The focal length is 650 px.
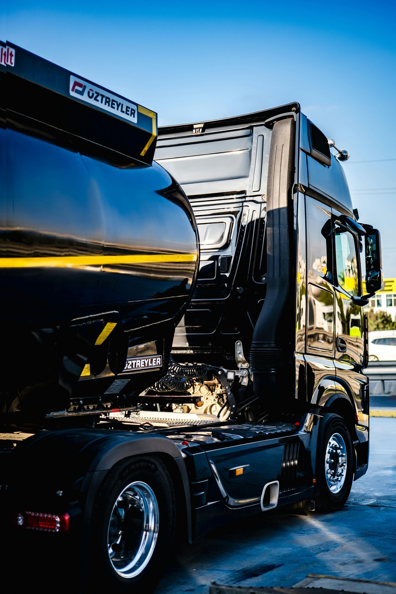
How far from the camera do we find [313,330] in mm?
6145

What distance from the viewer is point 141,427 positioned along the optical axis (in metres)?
5.18

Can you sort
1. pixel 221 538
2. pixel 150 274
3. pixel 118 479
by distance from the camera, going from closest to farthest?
pixel 118 479 < pixel 150 274 < pixel 221 538

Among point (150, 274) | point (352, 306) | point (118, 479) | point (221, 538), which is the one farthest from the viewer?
point (352, 306)

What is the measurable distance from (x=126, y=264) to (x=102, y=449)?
3.75 ft

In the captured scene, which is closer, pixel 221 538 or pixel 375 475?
pixel 221 538

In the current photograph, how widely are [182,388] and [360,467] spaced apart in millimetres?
2257

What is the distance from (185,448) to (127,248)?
1.41 metres

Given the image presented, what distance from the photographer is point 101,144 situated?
4098 mm

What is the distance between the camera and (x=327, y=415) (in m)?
6.25

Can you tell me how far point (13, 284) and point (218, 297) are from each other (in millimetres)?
3142

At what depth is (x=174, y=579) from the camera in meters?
4.34

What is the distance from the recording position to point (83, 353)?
4023 mm

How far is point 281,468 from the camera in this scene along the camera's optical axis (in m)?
5.38

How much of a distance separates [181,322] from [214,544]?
2104 millimetres

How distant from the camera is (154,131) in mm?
4520

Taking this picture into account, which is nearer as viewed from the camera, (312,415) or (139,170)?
(139,170)

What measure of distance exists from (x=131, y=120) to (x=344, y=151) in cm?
337

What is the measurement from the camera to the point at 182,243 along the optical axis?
467 cm

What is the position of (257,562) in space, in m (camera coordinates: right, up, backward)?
(0.42, -1.88, -4.62)

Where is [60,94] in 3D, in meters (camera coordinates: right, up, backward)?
(-0.79, 1.17, -3.75)

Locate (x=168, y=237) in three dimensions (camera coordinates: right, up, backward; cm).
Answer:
(-20, 41, -450)

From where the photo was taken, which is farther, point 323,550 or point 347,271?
point 347,271
